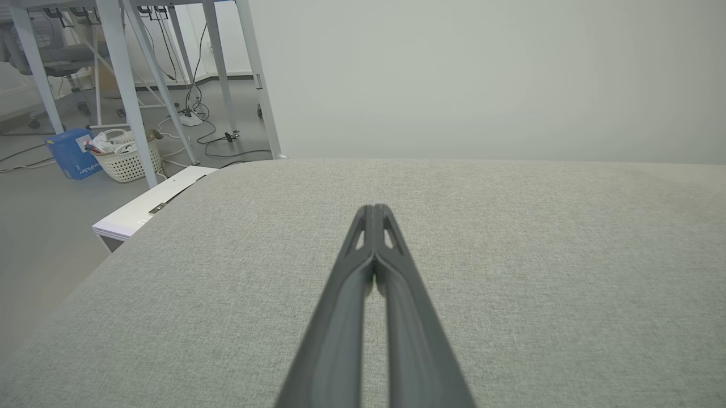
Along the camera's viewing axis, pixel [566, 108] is 59.2 centimeters out.
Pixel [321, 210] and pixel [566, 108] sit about 59.0 centimeters from each other.
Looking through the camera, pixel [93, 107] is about 207.7 centimeters away.
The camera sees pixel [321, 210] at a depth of 34.5 centimeters.
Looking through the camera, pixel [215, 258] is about 29.3 centimeters away.
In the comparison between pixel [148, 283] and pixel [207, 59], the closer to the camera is pixel [148, 283].
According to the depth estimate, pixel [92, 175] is 134.5 centimeters from the camera.
